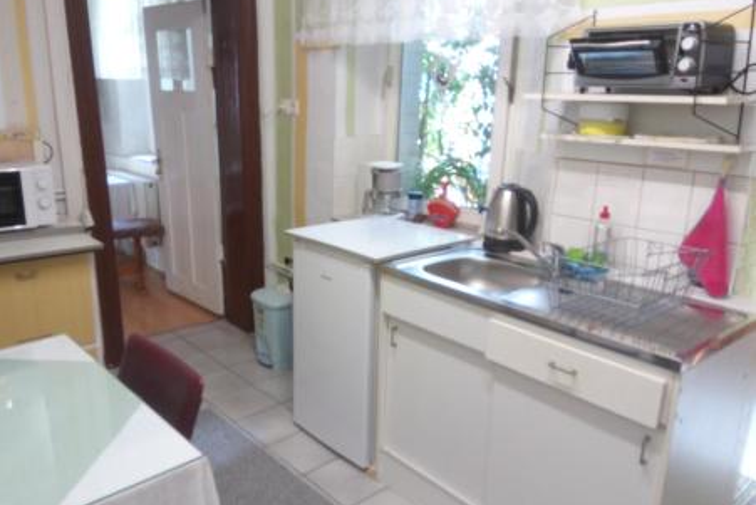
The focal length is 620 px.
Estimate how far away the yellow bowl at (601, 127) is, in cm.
204.7
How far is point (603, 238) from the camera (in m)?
2.160
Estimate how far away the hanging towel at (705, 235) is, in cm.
187.3
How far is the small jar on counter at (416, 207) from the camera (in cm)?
295.5
